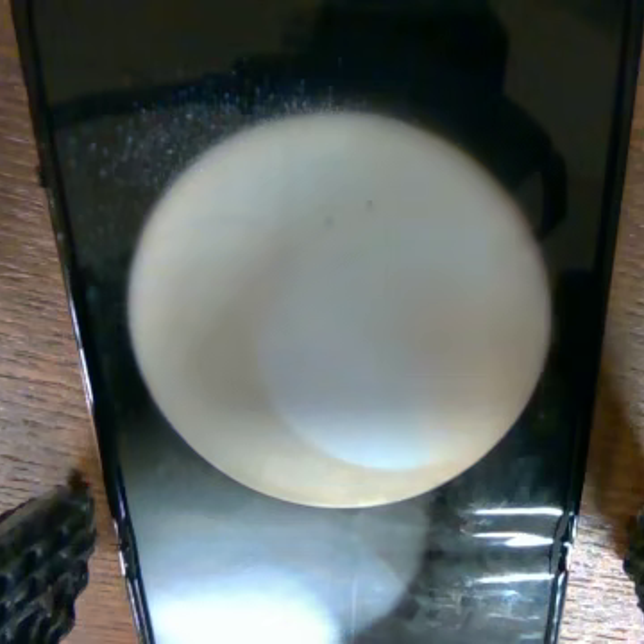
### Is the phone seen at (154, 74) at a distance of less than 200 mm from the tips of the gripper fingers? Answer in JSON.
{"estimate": true}

